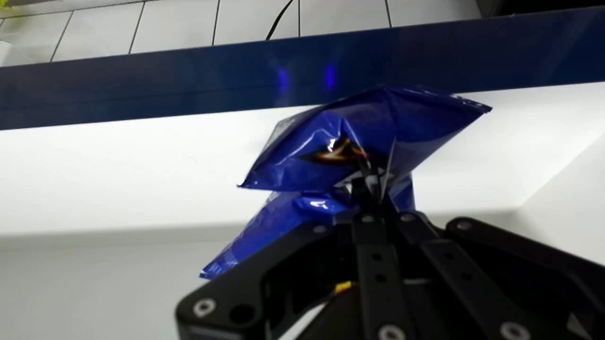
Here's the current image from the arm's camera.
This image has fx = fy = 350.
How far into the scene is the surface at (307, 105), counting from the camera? In this image, the depth of the surface at (307, 105) is roughly 25.1 cm.
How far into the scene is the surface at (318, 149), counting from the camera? As far as I can tell, the surface at (318, 149) is 14.9 cm from the camera.
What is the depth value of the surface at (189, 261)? The camera sees the surface at (189, 261) at a depth of 52.9 cm.
